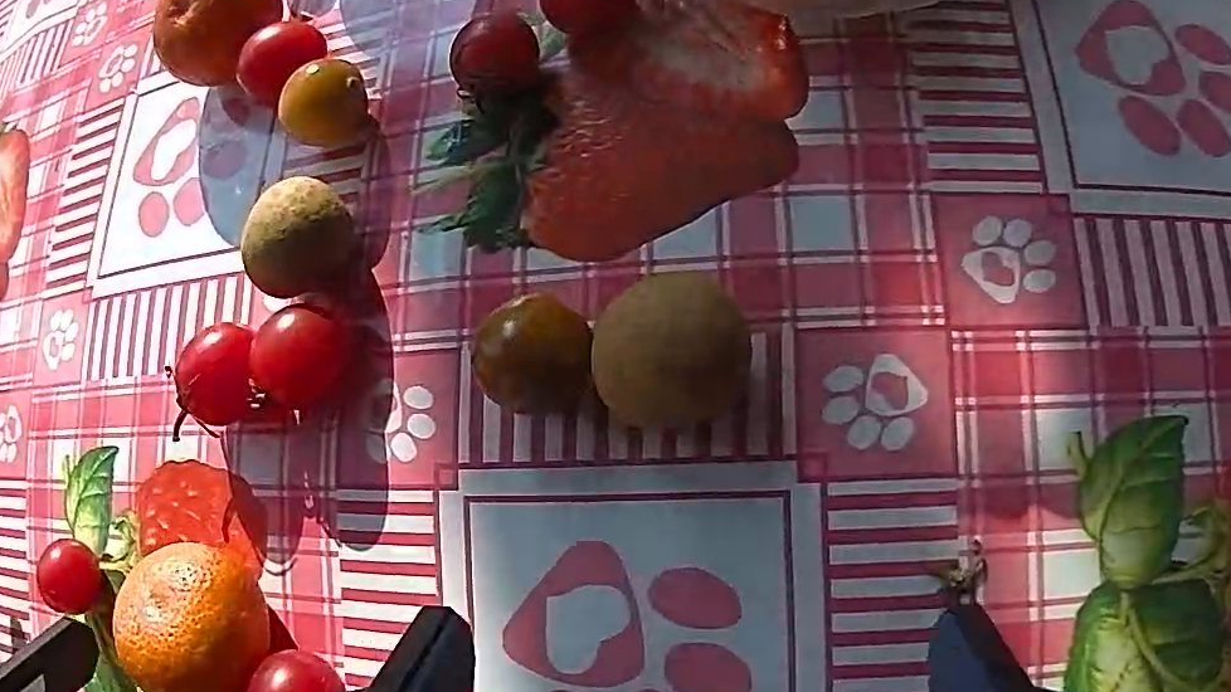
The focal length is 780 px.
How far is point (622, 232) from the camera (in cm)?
15.3
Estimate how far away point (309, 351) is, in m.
0.14
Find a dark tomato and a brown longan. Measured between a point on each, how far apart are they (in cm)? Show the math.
Dark tomato: pixel (533, 351), depth ≈ 13.4 cm
Brown longan: pixel (672, 347), depth ≈ 12.7 cm
Difference across the image ≈ 2.5 cm
Depth difference = 13.4 − 12.7 = 0.7 cm
Straight-line distance = √(difference across the image² + depth difference²) = √(2.5² + 0.7²) = 2.6 cm
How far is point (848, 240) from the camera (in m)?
0.15
